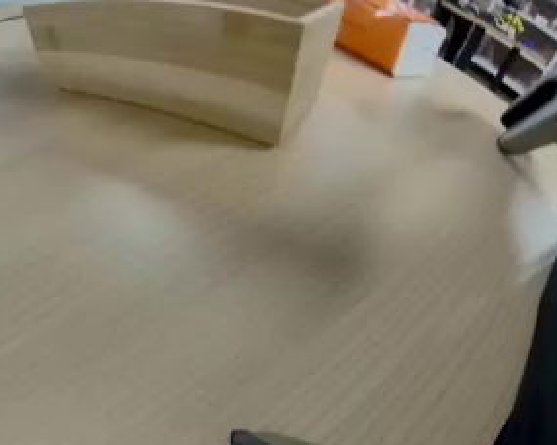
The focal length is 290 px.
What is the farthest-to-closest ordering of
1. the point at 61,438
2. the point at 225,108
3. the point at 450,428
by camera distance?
the point at 225,108 > the point at 450,428 > the point at 61,438

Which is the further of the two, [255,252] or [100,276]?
[255,252]

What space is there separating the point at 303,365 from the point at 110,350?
9.1 cm

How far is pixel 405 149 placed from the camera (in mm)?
269

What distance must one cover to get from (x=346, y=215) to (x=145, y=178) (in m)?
0.13

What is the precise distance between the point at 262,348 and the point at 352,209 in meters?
0.11

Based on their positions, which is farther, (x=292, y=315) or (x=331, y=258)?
(x=331, y=258)

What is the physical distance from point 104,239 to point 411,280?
18.1 cm

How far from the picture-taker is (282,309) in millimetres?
142

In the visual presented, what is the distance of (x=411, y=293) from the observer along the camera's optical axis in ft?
0.55

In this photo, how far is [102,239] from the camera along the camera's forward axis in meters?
0.14

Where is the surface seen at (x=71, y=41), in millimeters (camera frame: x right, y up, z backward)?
(-163, 162, -200)

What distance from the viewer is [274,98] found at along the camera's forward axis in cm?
19.7

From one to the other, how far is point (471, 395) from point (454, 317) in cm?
4.7

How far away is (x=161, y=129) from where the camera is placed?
0.21 m

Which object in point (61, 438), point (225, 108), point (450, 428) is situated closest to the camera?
point (61, 438)

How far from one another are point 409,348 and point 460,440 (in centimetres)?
5.7

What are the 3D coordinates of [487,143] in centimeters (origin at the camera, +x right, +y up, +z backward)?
(25.8, 10.7, -34.1)

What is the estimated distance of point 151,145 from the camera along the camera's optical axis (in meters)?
0.20

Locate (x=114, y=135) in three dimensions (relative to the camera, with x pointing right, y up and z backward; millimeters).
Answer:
(-119, 70, -201)

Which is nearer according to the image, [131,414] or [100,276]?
[131,414]

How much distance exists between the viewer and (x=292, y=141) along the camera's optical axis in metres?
0.23

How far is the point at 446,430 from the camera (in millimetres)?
119
